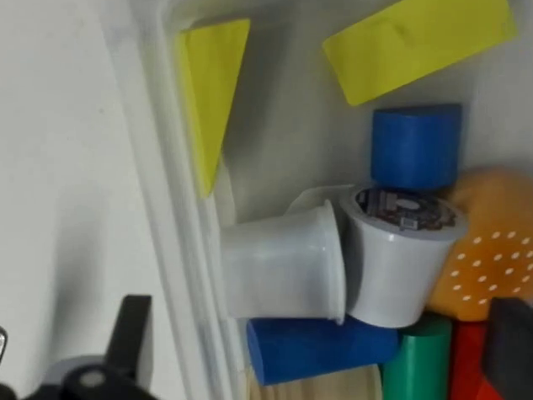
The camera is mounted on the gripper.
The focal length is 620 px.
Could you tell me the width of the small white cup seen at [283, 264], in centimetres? It's about 5 centimetres across.
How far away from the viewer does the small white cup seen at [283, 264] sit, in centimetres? It's roughly 24 centimetres from the lens.
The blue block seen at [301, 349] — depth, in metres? Close to 0.26 metres.
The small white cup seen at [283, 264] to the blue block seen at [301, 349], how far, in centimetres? I get 4 centimetres.
